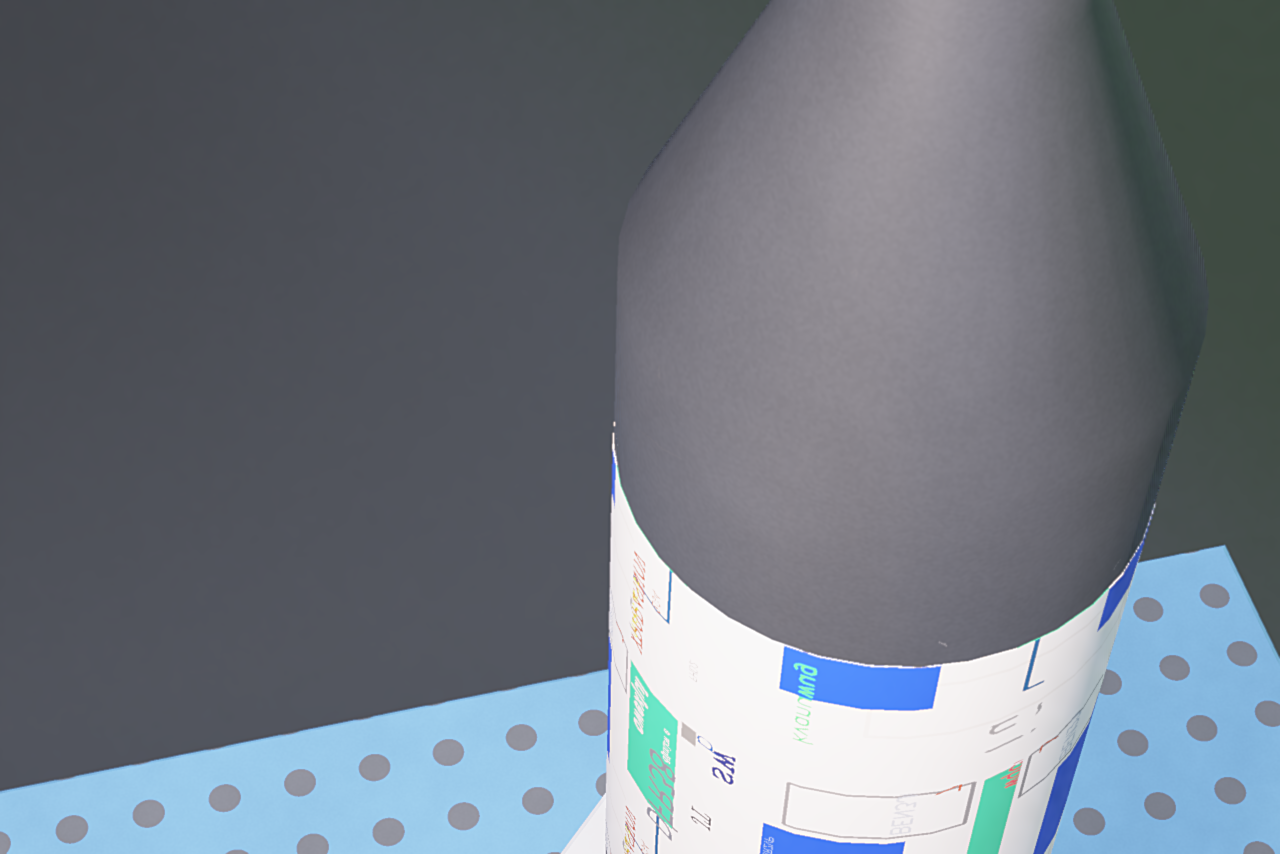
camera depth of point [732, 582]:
331 mm
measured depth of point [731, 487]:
316 mm
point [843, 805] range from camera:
361 mm
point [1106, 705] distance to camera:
776 mm
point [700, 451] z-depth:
316 mm
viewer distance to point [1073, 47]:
283 mm
